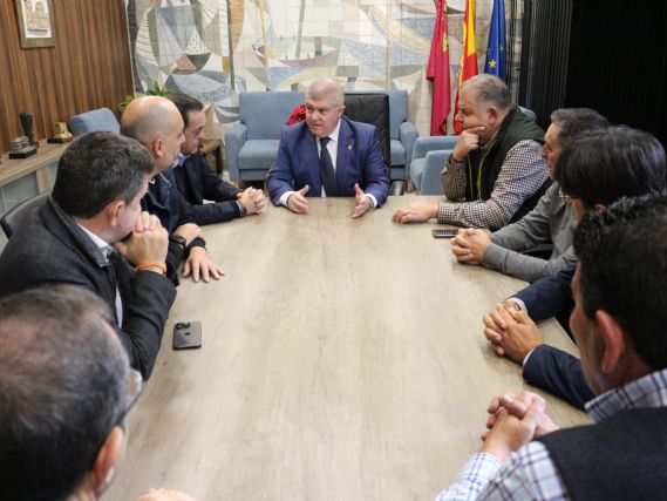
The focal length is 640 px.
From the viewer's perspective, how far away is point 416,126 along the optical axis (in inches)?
244

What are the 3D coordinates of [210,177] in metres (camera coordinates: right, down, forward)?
(-0.58, -0.34, 2.99)

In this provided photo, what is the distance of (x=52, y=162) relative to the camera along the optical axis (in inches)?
162

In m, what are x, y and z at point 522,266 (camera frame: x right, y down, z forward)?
(0.59, 0.05, 1.98)

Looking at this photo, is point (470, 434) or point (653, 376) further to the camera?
point (470, 434)

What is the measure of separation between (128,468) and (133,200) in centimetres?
70

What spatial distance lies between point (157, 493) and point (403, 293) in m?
1.00

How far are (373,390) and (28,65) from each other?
4145 millimetres

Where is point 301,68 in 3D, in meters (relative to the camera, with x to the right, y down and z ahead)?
(-0.30, -1.72, 6.05)

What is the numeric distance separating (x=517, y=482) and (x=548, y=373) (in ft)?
2.08

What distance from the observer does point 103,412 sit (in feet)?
2.41

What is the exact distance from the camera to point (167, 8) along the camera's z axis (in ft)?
19.5

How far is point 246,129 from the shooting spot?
5844mm

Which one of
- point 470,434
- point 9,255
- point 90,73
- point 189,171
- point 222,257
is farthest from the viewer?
point 90,73

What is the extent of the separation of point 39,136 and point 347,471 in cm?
432

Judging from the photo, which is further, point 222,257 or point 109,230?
point 222,257

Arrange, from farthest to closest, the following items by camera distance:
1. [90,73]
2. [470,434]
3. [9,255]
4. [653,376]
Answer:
1. [90,73]
2. [9,255]
3. [470,434]
4. [653,376]

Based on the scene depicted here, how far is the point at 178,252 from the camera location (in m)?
2.14

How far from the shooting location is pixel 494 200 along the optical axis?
8.51 feet

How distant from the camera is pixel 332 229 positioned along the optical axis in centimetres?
250

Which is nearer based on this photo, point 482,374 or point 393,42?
point 482,374

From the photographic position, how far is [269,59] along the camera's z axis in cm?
603

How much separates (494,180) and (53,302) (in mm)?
2315
